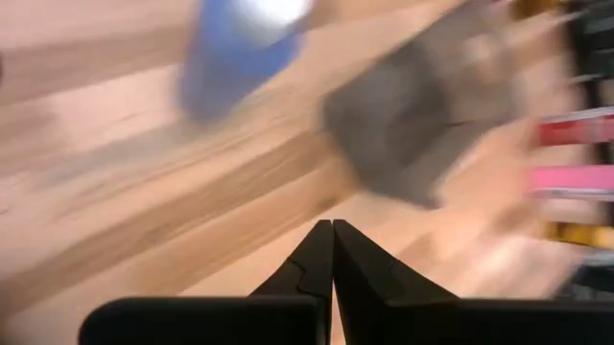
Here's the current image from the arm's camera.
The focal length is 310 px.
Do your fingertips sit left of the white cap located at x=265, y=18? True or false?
false

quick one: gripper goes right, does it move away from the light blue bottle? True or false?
true

